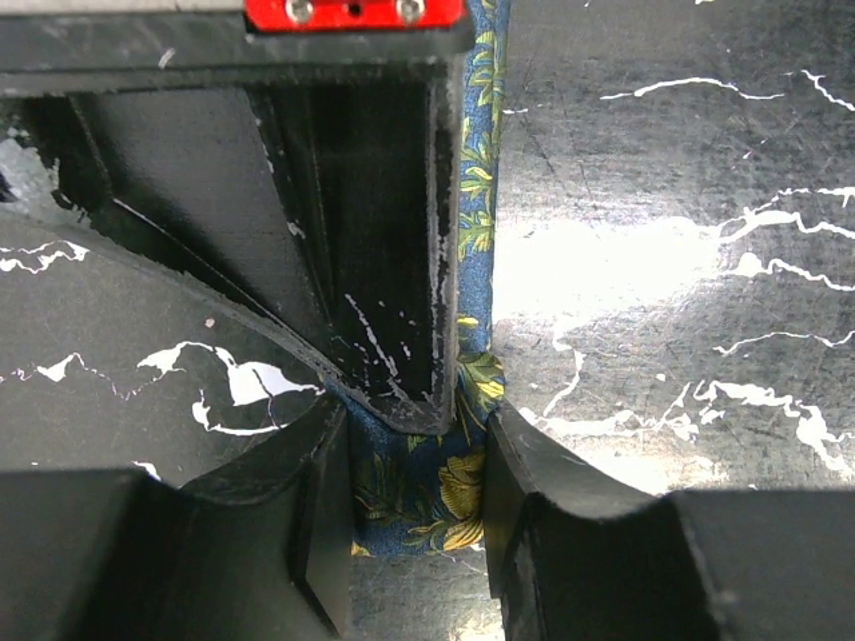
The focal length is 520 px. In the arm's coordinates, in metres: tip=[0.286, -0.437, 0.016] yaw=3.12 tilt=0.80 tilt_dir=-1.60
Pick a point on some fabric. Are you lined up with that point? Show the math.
Fabric: at (417, 484)
Spot straight below the gripper: (422, 392)
Offset right in the image ≈ -0.001 m
Offset up in the image ≈ -0.016 m
Image right, in the arm's axes = (cos(yaw), sin(yaw)) = (cos(3.12), sin(3.12)) = (-1.000, 0.022)
Image up, in the arm's axes = (-sin(yaw), cos(yaw)) = (-0.022, -1.000)
Move = offset right × image right + offset up × image up = -0.001 × (-1.000, 0.022) + (-0.016) × (-0.022, -1.000) = (0.001, 0.016) m
New position = tip + move = (0.286, -0.437) + (0.001, 0.016) = (0.287, -0.421) m
Distance to move = √(0.001² + 0.016²) = 0.016 m
Lined up (within 0.02 m)? 0.016 < 0.02, so yes
